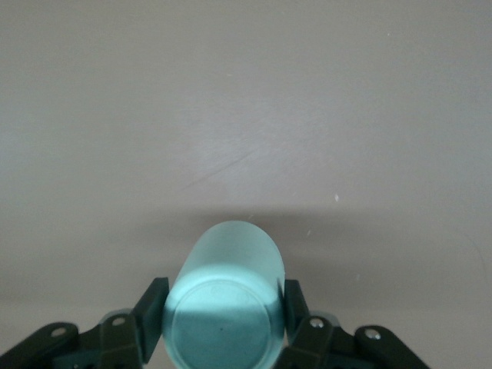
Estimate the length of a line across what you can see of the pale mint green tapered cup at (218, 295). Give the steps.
True size ≈ 5.1 cm
Endpoints: (168, 295), (282, 295)
Apparent size = 282 - 168 = 114 px
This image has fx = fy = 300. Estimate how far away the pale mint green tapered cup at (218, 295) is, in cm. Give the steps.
Distance = focal length × true size / apparent size = 300 × 5.1 / 114 = 13.4 cm
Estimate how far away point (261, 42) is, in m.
0.279
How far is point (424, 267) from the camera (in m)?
0.283
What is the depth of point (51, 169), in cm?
28.9
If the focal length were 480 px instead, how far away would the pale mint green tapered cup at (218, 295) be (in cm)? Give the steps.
Distance = focal length × true size / apparent size = 480 × 5.1 / 114 = 21.5 cm
